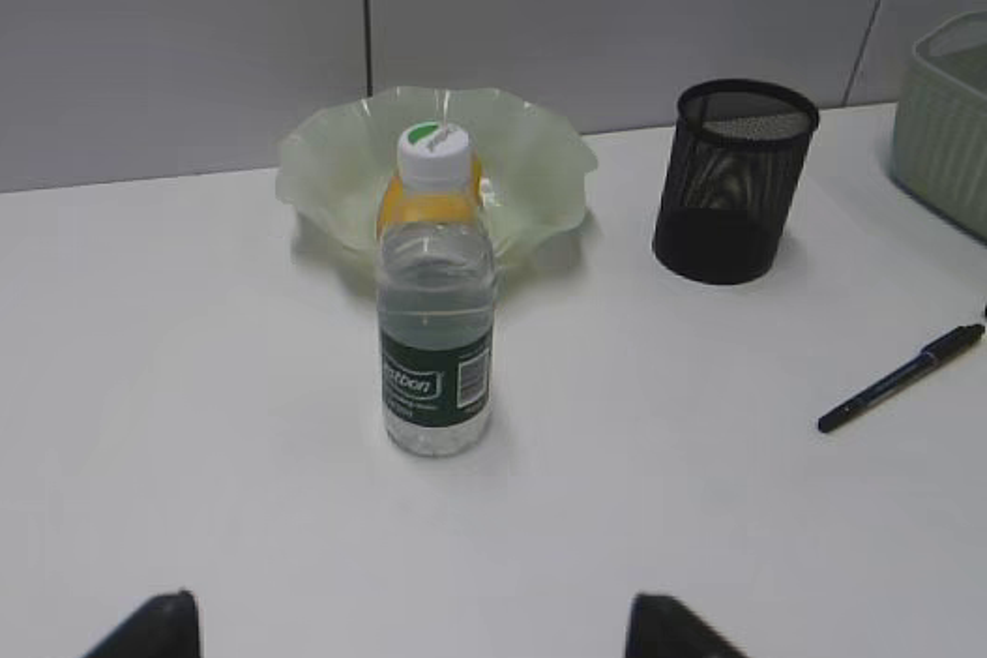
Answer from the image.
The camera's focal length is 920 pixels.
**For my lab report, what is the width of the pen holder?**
3.0 inches

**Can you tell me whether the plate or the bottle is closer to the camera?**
The bottle

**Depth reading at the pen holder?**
21.9 inches

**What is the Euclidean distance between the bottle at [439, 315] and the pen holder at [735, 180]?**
9.6 inches

